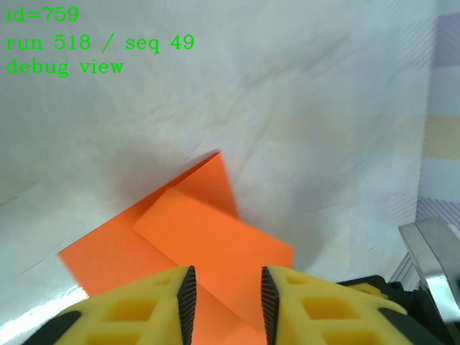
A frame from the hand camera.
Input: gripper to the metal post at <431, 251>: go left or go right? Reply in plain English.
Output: Looks like right.
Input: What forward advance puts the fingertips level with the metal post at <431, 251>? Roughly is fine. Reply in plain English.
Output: Approximately 45 mm.
